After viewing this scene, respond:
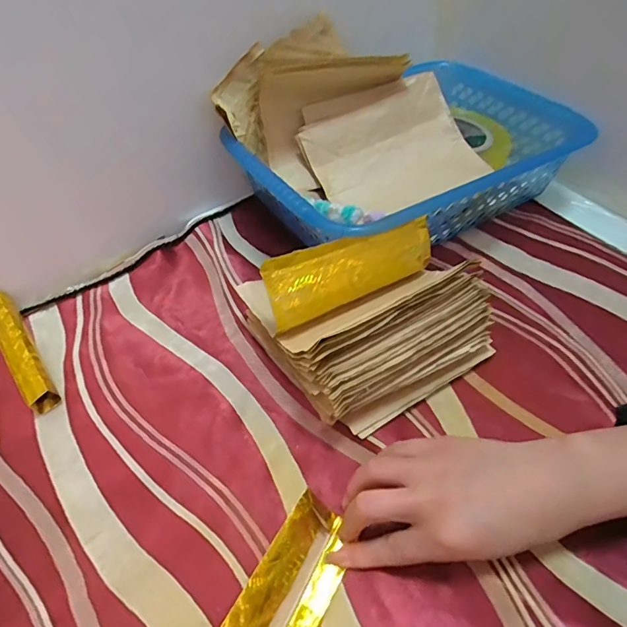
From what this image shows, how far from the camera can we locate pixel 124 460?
359 millimetres

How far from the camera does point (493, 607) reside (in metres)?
0.278

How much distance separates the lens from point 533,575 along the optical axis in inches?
11.19

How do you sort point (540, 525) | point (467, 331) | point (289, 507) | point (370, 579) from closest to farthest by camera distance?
point (540, 525), point (370, 579), point (289, 507), point (467, 331)

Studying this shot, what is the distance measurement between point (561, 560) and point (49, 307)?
47.8 centimetres

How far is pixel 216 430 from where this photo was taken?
367 mm

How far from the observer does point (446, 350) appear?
1.190 feet

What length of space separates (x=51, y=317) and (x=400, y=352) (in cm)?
34.0

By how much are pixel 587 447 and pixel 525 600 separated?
0.097 m

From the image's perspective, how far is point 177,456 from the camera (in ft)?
1.169

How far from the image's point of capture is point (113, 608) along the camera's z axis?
295mm

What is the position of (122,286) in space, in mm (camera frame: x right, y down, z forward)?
(-193, -27, 477)

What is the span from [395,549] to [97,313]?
0.341m

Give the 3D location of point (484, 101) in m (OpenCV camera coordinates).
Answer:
(0.197, -0.246, 0.546)

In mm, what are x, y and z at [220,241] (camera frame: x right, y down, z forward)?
(-99, -77, 503)

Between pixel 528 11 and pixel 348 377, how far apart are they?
35.4cm

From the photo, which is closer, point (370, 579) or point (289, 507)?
point (370, 579)

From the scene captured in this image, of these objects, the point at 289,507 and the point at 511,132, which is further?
the point at 511,132

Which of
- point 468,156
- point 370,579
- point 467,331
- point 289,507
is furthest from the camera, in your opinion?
point 468,156

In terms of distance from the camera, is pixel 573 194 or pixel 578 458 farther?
pixel 573 194

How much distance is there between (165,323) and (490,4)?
1.491 feet

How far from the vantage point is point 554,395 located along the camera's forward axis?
36.4 cm

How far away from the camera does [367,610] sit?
287 mm
